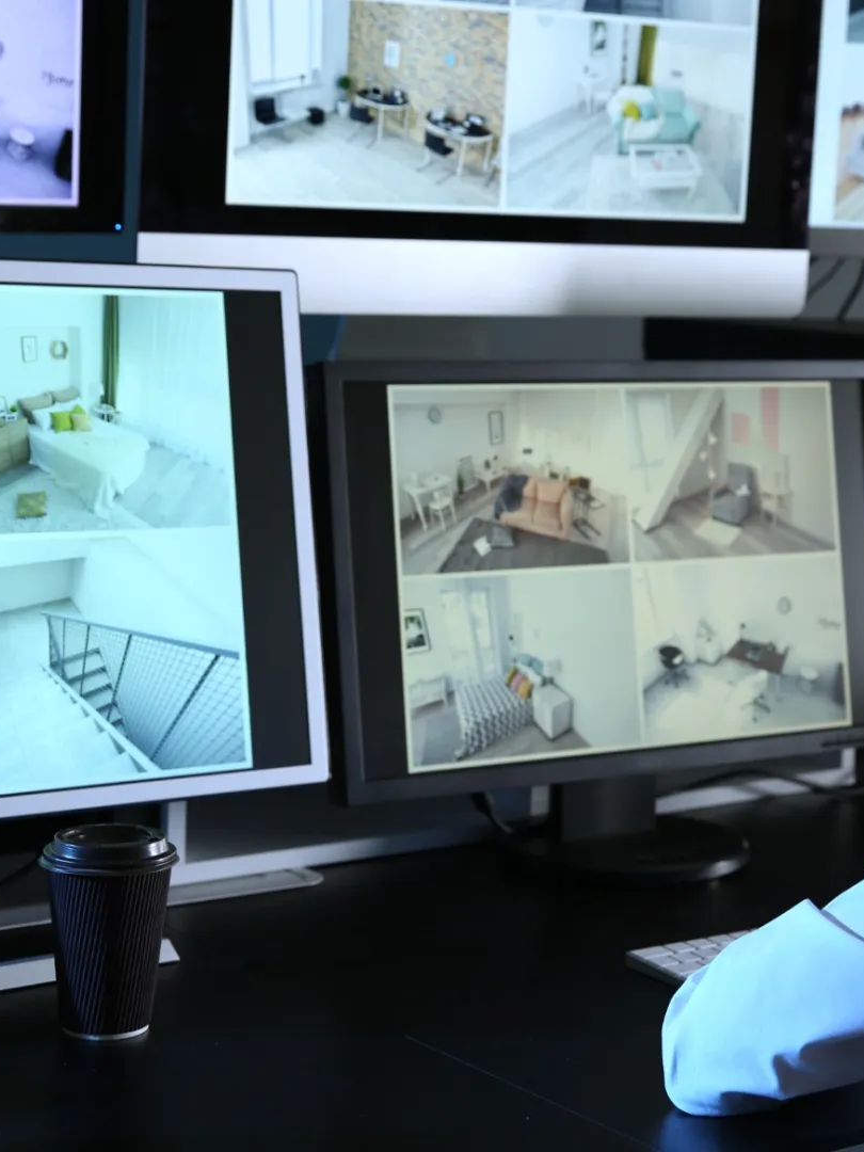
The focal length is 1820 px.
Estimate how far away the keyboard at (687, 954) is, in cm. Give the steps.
Edge pixels: (626, 955), (748, 933)
Physical span ≈ 8.3 cm
Span in the image = sqrt((748 - 626)^2 + (955 - 933)^2) = 124 px
Depth = focal length * physical span / span in the image = 1820 * 8.3 / 124 = 121.8 cm
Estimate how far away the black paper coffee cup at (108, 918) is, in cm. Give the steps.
Edge pixels: (107, 822), (126, 1038)
Physical span ≈ 12.6 cm
Span in the image = sqrt((126 - 107)^2 + (1038 - 822)^2) = 217 px
Depth = focal length * physical span / span in the image = 1820 * 12.6 / 217 = 105.7 cm
